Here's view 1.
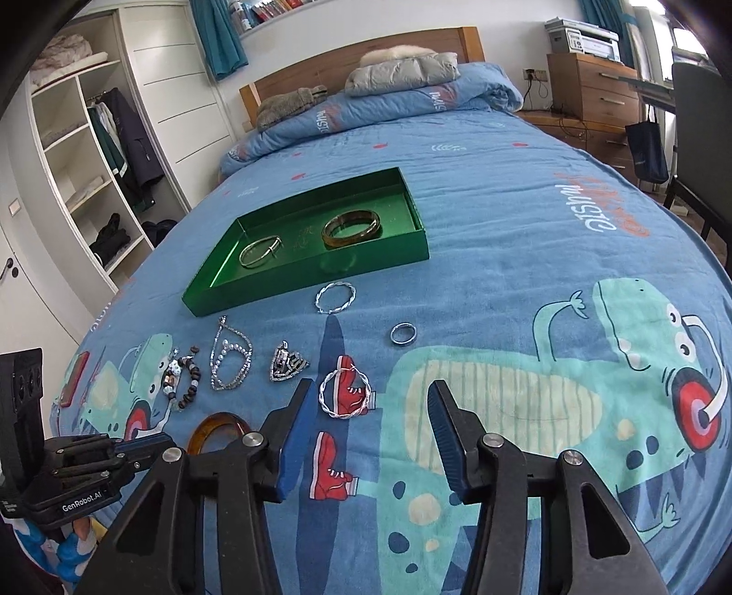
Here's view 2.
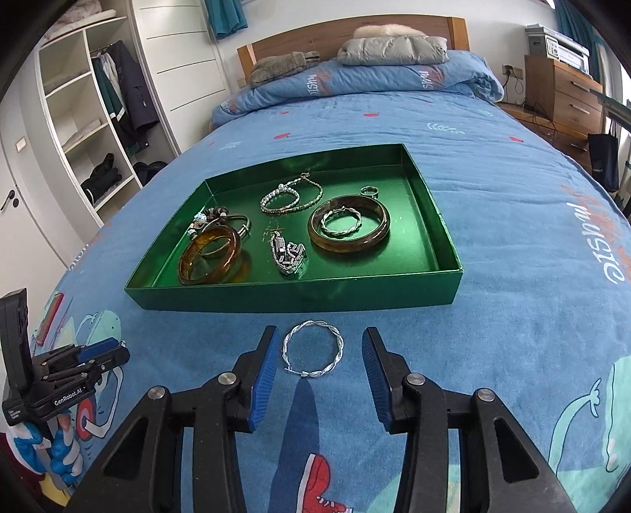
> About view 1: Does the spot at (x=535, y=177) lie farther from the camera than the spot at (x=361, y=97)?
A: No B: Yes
A: No
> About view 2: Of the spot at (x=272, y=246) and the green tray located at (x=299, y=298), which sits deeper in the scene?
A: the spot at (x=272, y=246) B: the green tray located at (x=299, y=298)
A: the spot at (x=272, y=246)
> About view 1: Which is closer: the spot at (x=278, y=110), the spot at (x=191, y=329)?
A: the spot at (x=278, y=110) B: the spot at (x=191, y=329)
B: the spot at (x=191, y=329)
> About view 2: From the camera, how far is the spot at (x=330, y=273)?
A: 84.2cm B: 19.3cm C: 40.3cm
B: 19.3cm
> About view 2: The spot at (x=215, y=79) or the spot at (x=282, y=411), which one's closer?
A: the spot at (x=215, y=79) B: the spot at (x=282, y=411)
B: the spot at (x=282, y=411)
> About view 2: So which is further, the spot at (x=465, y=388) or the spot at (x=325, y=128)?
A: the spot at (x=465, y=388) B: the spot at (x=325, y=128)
B: the spot at (x=325, y=128)
